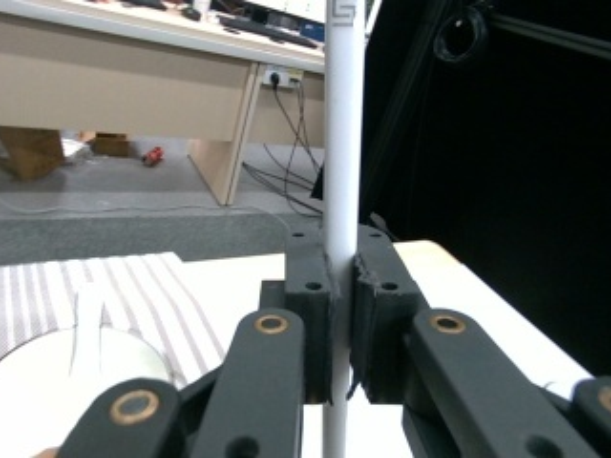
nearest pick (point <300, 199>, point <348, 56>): point <348, 56>
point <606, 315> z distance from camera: 3.6 feet
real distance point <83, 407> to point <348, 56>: 1.0 feet
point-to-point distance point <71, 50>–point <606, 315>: 5.8 feet
